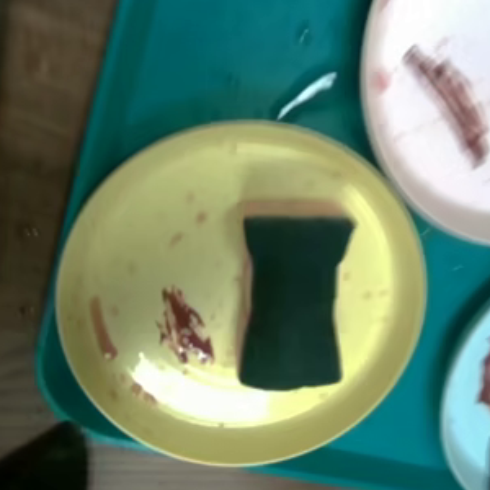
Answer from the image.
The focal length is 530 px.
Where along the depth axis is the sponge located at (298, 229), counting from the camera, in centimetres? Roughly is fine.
About 25 centimetres from the camera.
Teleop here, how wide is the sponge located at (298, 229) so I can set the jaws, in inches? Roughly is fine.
Roughly 2 inches.
